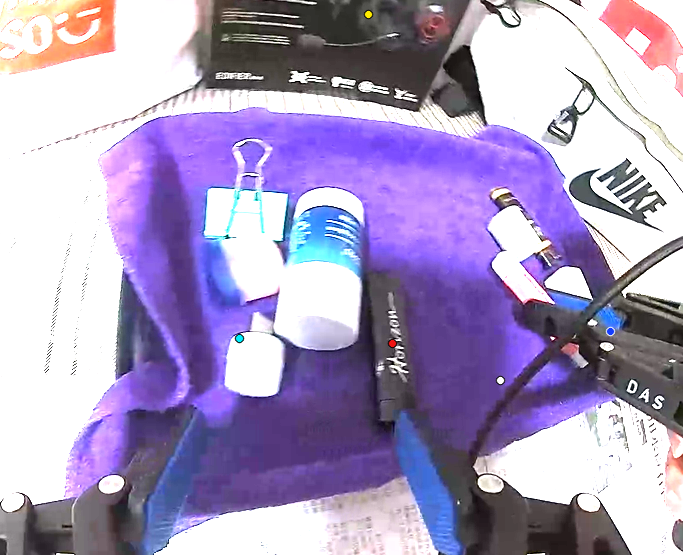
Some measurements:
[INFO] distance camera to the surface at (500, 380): 19.0 cm.
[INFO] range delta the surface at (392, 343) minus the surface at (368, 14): -7.3 cm.
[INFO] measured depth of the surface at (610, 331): 14.6 cm.
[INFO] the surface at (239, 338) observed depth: 14.3 cm.
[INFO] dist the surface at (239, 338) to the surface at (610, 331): 18.1 cm.
